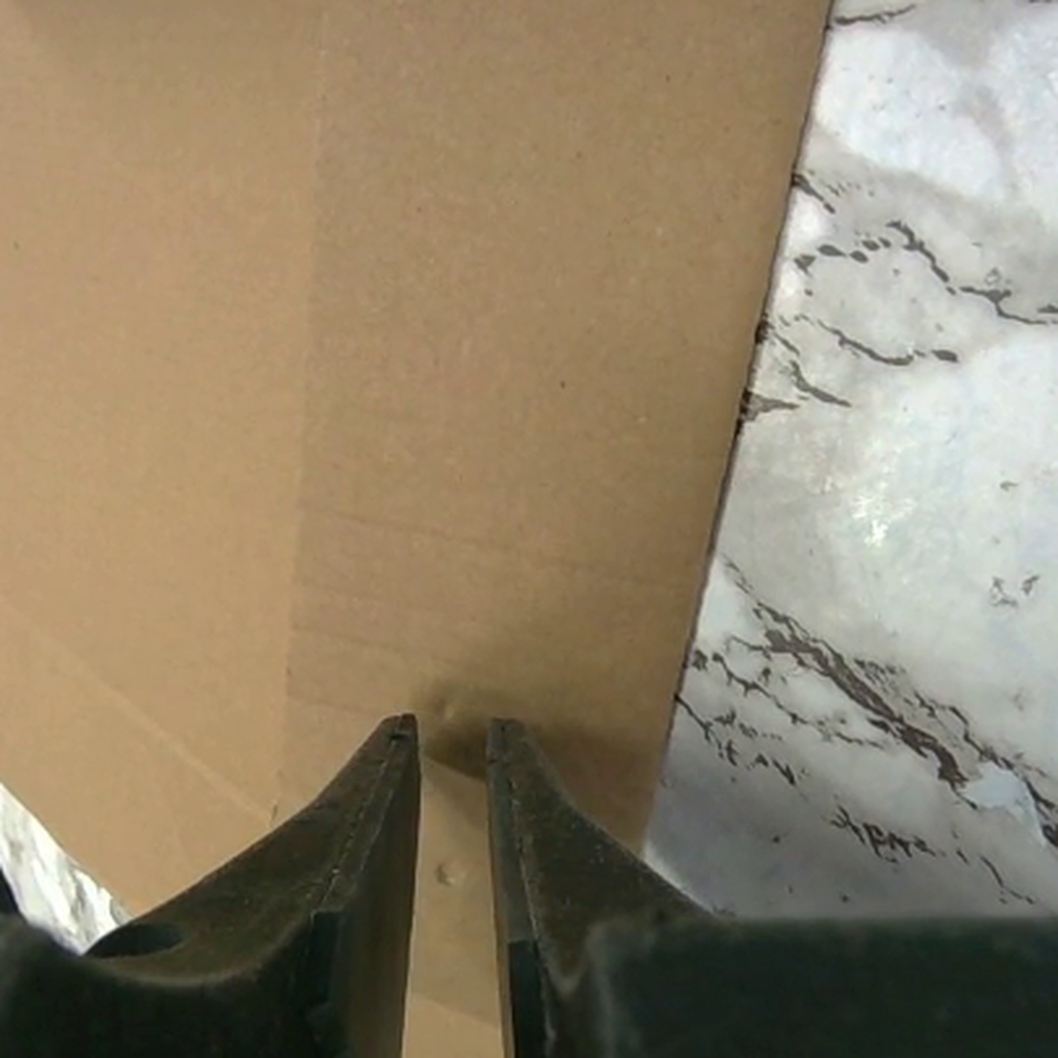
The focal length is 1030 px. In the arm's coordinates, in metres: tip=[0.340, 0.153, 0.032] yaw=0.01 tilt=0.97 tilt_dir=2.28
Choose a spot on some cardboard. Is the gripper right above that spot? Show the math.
Cardboard: pixel (325, 301)
Where the gripper would land: (534, 715)
Gap right in the image ≈ -0.045 m
Gap up in the image ≈ 0.066 m
Image right, in the arm's axes = (cos(yaw), sin(yaw)) = (cos(0.01), sin(0.01)) = (1.000, 0.010)
Image up, in the arm's axes = (-sin(yaw), cos(yaw)) = (-0.010, 1.000)
Move = gap right × image right + gap up × image up = -0.045 × (1.000, 0.010) + 0.066 × (-0.010, 1.000) = (-0.046, 0.066) m
Target = tip + move = (0.340, 0.153) + (-0.046, 0.066) = (0.294, 0.219) m
Distance to move = √((-0.046)² + 0.066²) = 0.080 m
Lined up (within 0.02 m)? 0.080 ≥ 0.02, so no
